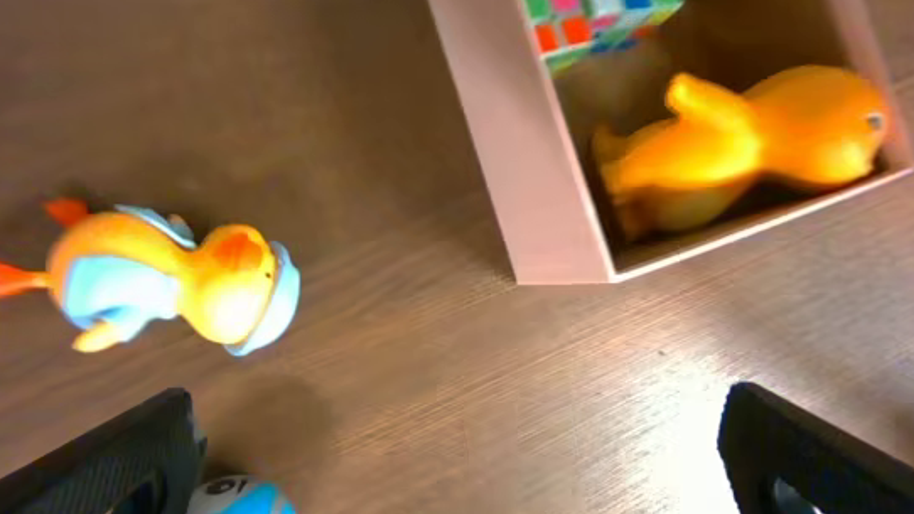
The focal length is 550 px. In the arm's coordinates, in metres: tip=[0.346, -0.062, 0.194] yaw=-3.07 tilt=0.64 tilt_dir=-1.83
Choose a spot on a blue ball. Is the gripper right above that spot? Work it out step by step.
Blue ball: at (248, 496)
Spot straight below the gripper: (370, 338)
Offset right in the image ≈ -0.053 m
Offset up in the image ≈ -0.064 m
Image right, in the arm's axes = (cos(yaw), sin(yaw)) = (cos(-3.07), sin(-3.07)) = (-0.997, -0.072)
Image up, in the arm's axes = (-sin(yaw), cos(yaw)) = (0.072, -0.997)
Move = offset right × image right + offset up × image up = -0.053 × (-0.997, -0.072) + (-0.064) × (0.072, -0.997) = (0.048, 0.068) m
Goal = tip + move = (0.346, -0.062) + (0.048, 0.068) = (0.394, 0.006) m
Distance to move = √(0.048² + 0.068²) = 0.083 m
Lined up (within 0.02 m)? 0.083 ≥ 0.02, so no
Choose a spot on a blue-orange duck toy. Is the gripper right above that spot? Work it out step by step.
Blue-orange duck toy: at (132, 277)
Spot straight below the gripper: (370, 338)
Offset right in the image ≈ -0.101 m
Offset up in the image ≈ 0.027 m
Image right, in the arm's axes = (cos(yaw), sin(yaw)) = (cos(-3.07), sin(-3.07)) = (-0.997, -0.072)
Image up, in the arm's axes = (-sin(yaw), cos(yaw)) = (0.072, -0.997)
Move = offset right × image right + offset up × image up = -0.101 × (-0.997, -0.072) + 0.027 × (0.072, -0.997) = (0.103, -0.020) m
Goal = tip + move = (0.346, -0.062) + (0.103, -0.020) = (0.449, -0.082) m
Distance to move = √(0.103² + (-0.020)²) = 0.105 m
Lined up (within 0.02 m)? 0.105 ≥ 0.02, so no
